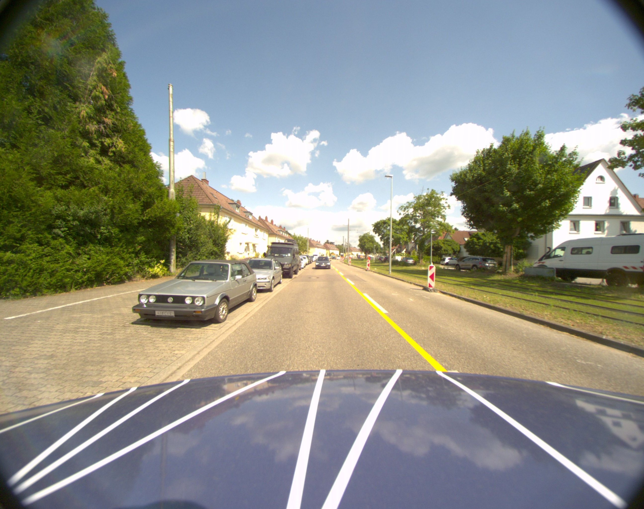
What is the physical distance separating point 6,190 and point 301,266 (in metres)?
18.5

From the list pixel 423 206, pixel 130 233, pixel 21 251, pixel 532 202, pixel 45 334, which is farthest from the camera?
pixel 423 206

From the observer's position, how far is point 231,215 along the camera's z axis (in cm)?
2744

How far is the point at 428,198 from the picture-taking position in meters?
34.0

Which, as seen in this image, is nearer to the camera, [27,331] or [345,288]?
[27,331]

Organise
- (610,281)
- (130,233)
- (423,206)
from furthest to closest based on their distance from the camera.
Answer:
(423,206) > (610,281) > (130,233)

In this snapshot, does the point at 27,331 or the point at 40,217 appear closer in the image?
the point at 27,331

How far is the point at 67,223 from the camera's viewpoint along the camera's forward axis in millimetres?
7459

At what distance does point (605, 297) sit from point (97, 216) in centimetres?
2040

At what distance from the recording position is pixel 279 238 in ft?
190

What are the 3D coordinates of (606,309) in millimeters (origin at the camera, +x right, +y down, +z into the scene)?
(9306, 1709, 7424)

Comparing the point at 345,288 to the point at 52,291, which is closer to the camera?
the point at 52,291

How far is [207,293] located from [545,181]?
2093 cm

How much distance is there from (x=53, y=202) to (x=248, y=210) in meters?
38.3

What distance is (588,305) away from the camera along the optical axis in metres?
8.09

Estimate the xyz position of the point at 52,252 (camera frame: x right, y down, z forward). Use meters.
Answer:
(-8.72, -0.15, 7.28)

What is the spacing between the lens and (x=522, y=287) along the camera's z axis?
12714mm

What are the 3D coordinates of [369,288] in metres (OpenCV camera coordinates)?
(2.28, 1.55, 11.10)

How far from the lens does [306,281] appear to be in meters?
14.3

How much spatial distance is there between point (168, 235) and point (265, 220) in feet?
163

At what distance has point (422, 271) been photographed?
25238 millimetres

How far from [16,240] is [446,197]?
41101 millimetres

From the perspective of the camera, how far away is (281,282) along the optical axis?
40.9ft
